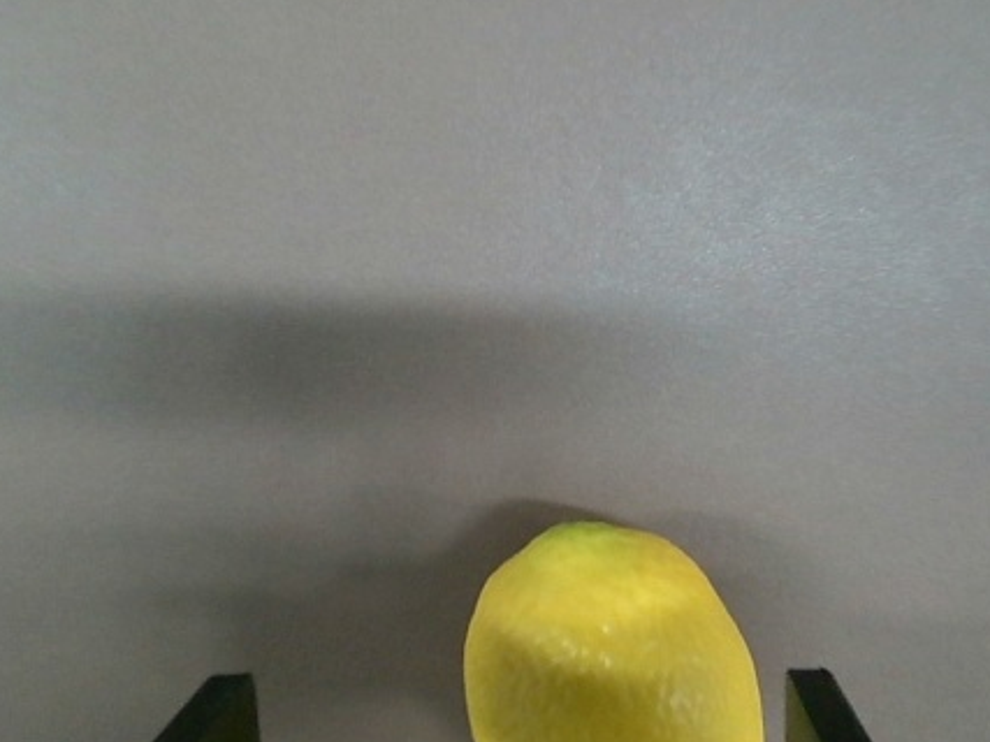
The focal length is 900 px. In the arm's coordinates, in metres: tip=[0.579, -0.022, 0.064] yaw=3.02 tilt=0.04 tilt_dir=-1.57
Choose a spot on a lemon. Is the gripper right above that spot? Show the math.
Lemon: pixel (610, 678)
Spot straight below the gripper: (528, 653)
Gap right in the image ≈ 0.016 m
Gap up in the image ≈ -0.003 m
Image right, in the arm's axes = (cos(yaw), sin(yaw)) = (cos(3.02), sin(3.02)) = (-0.993, 0.121)
Image up, in the arm's axes = (-sin(yaw), cos(yaw)) = (-0.121, -0.993)
Move = gap right × image right + gap up × image up = 0.016 × (-0.993, 0.121) + (-0.003) × (-0.121, -0.993) = (-0.016, 0.005) m
Goal = tip + move = (0.579, -0.022) + (-0.016, 0.005) = (0.563, -0.017) m
Distance to move = √((-0.016)² + 0.005²) = 0.017 m
Lined up (within 0.02 m)? 0.017 < 0.02, so yes
